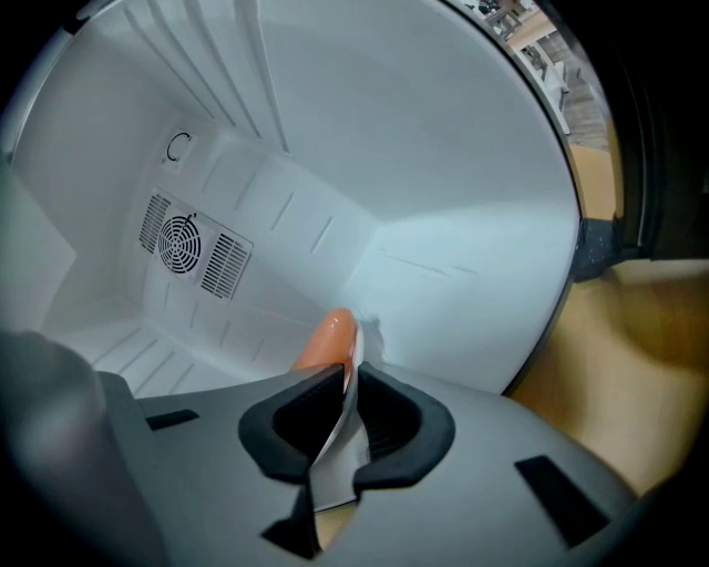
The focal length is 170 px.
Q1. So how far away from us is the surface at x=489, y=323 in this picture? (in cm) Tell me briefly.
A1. Around 6.2 centimeters.

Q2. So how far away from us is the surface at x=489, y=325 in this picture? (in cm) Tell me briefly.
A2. Around 6.2 centimeters.

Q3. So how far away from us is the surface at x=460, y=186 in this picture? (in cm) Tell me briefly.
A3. Around 8.2 centimeters.

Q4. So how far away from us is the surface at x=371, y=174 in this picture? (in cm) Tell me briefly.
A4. Around 12.8 centimeters.

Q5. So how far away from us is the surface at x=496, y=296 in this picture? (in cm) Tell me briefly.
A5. Around 6.3 centimeters.

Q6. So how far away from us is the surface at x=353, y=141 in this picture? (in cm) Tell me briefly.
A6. Around 9.6 centimeters.

